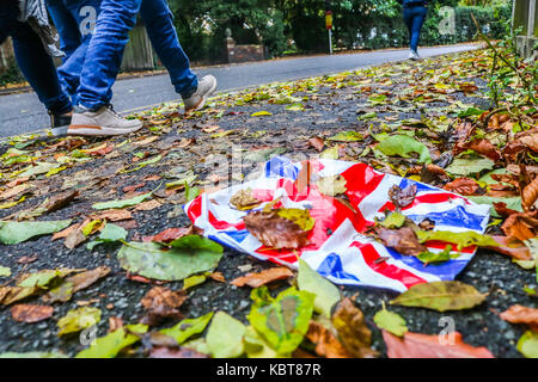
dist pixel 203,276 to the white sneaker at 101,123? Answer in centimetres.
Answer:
122.8
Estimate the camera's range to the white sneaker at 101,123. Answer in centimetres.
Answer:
196.7
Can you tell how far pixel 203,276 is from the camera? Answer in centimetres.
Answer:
94.7
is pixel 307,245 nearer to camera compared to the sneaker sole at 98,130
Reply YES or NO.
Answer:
YES
